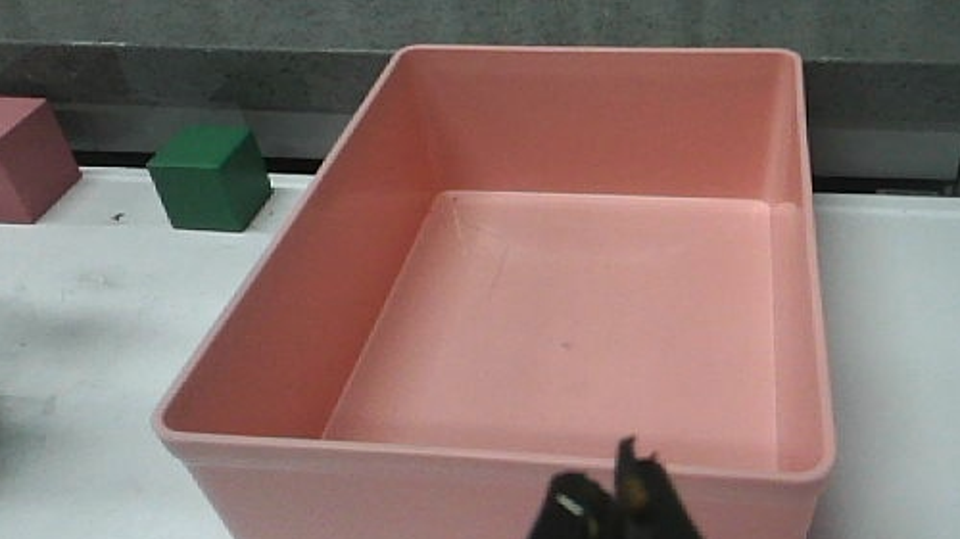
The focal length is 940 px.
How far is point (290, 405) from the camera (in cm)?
43.4
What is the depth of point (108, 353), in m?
0.53
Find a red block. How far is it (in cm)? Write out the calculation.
Location: (29, 162)
Endpoints: (32, 98), (32, 221)
Apparent size = 221 - 98 = 123 px
Physical size ≈ 8.1 cm
Depth = focal length × physical size / apparent size = 940 × 8.1 / 123 = 61.9 cm
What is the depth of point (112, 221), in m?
0.63
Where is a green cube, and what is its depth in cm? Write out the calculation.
Location: (208, 171)
Endpoints: (191, 128), (232, 231)
Apparent size = √((232 - 191)² + (231 - 128)²) = 111 px
Physical size ≈ 7.1 cm
Depth = focal length × physical size / apparent size = 940 × 7.1 / 111 = 60.1 cm
